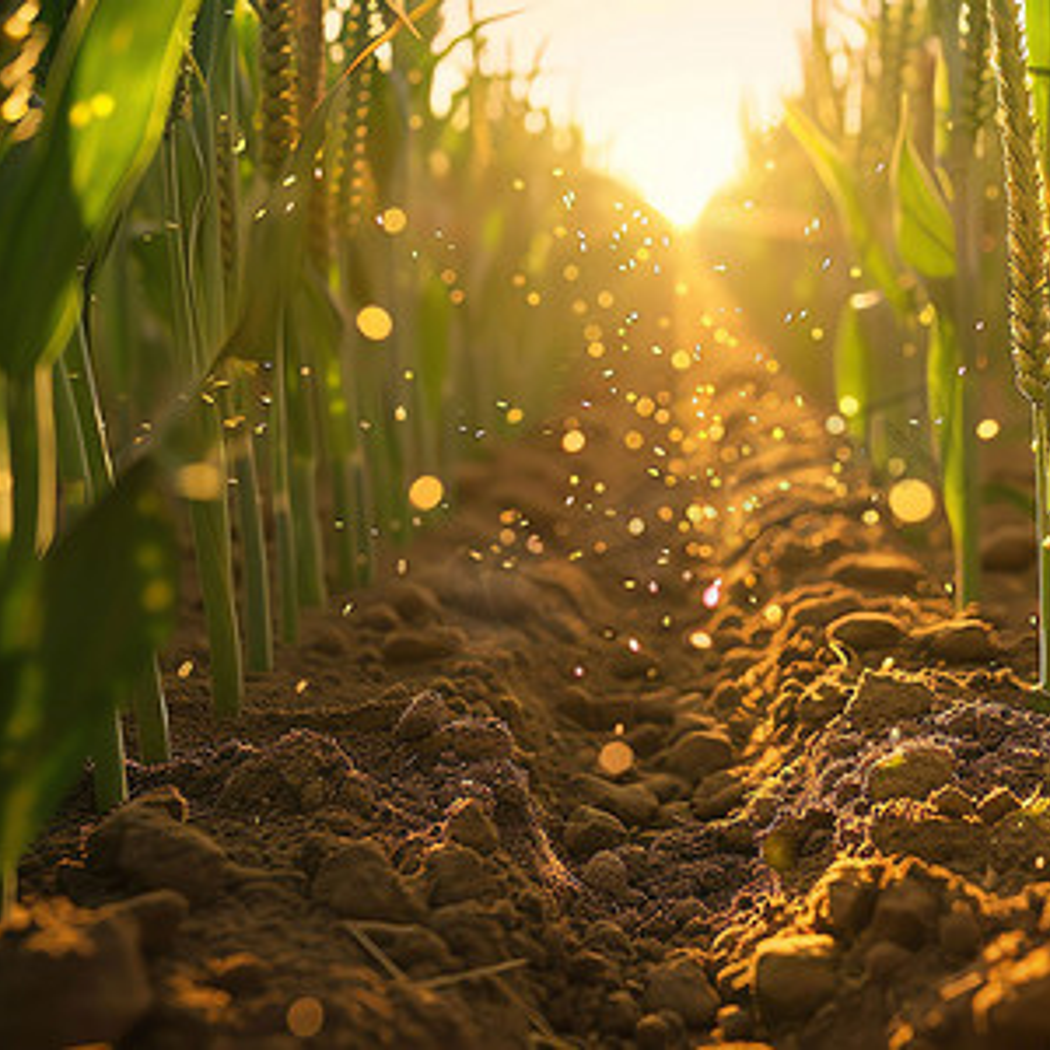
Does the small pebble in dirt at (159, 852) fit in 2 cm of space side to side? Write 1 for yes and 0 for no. 0
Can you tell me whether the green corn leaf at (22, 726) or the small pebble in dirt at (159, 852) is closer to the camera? green corn leaf
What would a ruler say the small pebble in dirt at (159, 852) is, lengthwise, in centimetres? 4.7
